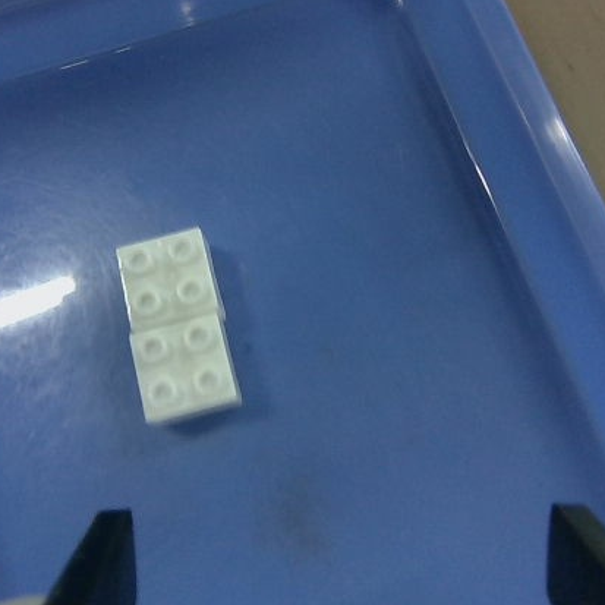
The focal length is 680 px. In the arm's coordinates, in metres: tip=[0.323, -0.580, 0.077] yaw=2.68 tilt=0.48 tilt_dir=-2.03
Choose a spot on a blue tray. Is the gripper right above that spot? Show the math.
Blue tray: pixel (318, 95)
Spot straight below the gripper: (324, 529)
Error right in the image ≈ 0.003 m
Error up in the image ≈ 0.170 m
Image right, in the arm's axes = (cos(yaw), sin(yaw)) = (cos(2.68), sin(2.68)) = (-0.895, 0.445)
Image up, in the arm's axes = (-sin(yaw), cos(yaw)) = (-0.445, -0.895)
Move = error right × image right + error up × image up = 0.003 × (-0.895, 0.445) + 0.170 × (-0.445, -0.895) = (-0.078, -0.151) m
New position = tip + move = (0.323, -0.580) + (-0.078, -0.151) = (0.245, -0.731) m
Length of the move = √((-0.078)² + (-0.151)²) = 0.170 m
Lined up (within 0.02 m)? 0.170 ≥ 0.02, so no
